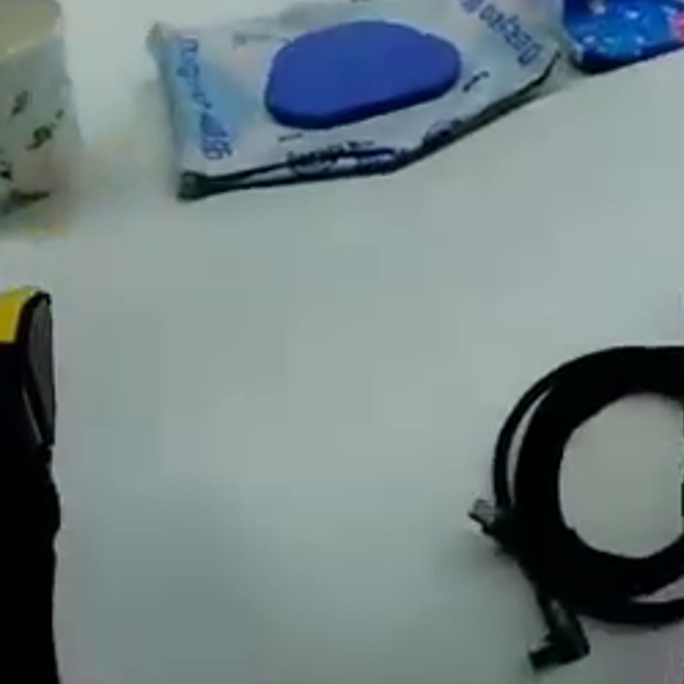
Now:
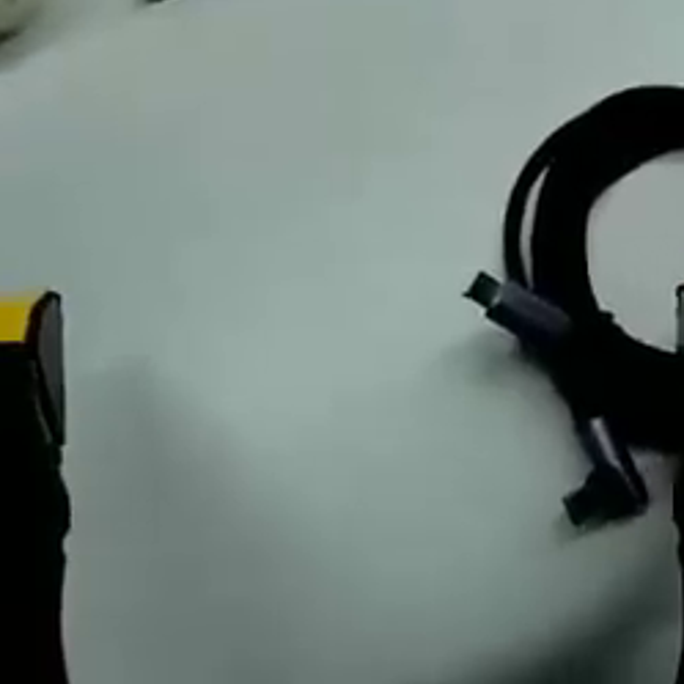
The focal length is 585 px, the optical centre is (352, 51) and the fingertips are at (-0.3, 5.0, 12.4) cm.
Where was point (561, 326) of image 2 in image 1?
[531, 525]
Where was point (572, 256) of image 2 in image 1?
[548, 485]
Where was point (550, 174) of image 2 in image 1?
[536, 413]
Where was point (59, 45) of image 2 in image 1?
[89, 222]
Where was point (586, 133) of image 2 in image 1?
[567, 380]
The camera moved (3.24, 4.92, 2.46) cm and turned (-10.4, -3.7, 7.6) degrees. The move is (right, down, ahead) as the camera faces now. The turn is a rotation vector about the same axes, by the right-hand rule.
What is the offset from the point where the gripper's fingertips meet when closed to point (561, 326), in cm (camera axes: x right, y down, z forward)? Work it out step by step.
Same point in image 1: (531, 525)
Lens distortion: too large to triangulate
Depth by eye ≈ 11.1 cm
Right of the camera ≈ 4.5 cm
Down from the camera ≈ 6.0 cm
Offset = (right, down, depth) − fingertips = (4.5, 6.0, 11.1) − (-0.3, 5.0, 12.4) = (4.8, 1.0, -1.3) cm
Would closing now pinch that exact spot? maybe
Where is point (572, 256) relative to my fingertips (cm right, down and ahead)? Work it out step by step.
Same point in image 1: (548, 485)
Lens distortion: too large to triangulate
Depth by eye ≈ 13.1 cm
Right of the camera ≈ 5.4 cm
Down from the camera ≈ 5.1 cm
Offset = (right, down, depth) − fingertips = (5.4, 5.1, 13.1) − (-0.3, 5.0, 12.4) = (5.7, 0.1, 0.7) cm
Would closing now pinch that exact spot? no
